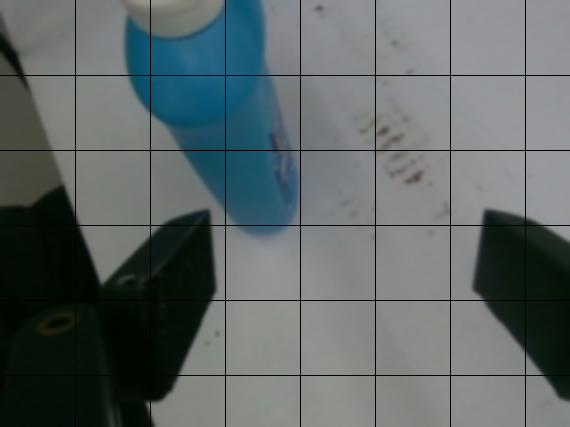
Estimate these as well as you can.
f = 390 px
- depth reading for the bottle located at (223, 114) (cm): 14.9
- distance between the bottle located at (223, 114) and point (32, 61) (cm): 30.8
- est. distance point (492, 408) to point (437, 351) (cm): 4.6
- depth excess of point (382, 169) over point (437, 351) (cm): 4.3
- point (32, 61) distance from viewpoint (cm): 36.0
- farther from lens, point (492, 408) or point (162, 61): point (492, 408)
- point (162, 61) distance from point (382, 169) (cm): 19.4
